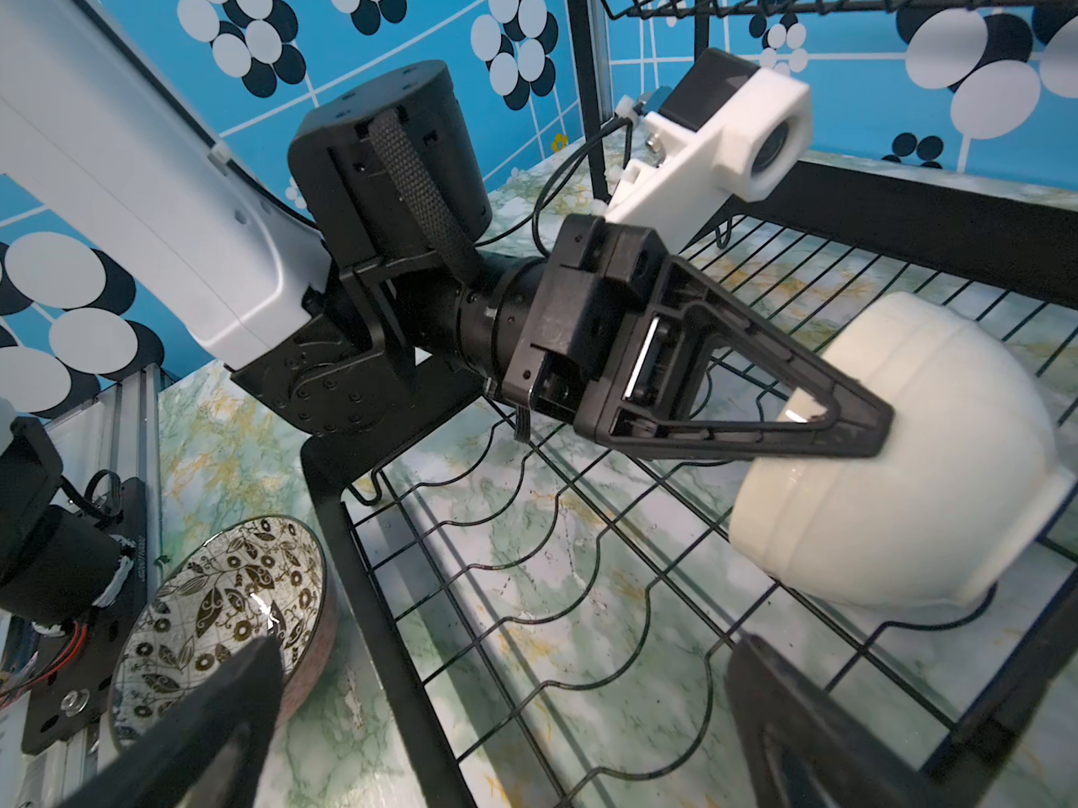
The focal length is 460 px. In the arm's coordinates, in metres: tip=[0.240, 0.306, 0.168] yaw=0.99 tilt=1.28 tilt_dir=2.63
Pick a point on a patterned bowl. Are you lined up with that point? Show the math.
Patterned bowl: pixel (252, 578)
Where the gripper would land if lowered straight down: (577, 794)
Error right in the image ≈ -0.192 m
Error up in the image ≈ 0.105 m
Image right, in the arm's axes = (cos(yaw), sin(yaw)) = (cos(0.99), sin(0.99)) = (0.549, 0.836)
Image up, in the arm's axes = (-sin(yaw), cos(yaw)) = (-0.836, 0.549)
Move = error right × image right + error up × image up = -0.192 × (0.549, 0.836) + 0.105 × (-0.836, 0.549) = (-0.193, -0.103) m
Goal = tip + move = (0.240, 0.306) + (-0.193, -0.103) = (0.047, 0.203) m
Length of the move = √((-0.193)² + (-0.103)²) = 0.219 m
Lined up (within 0.02 m)? 0.219 ≥ 0.02, so no
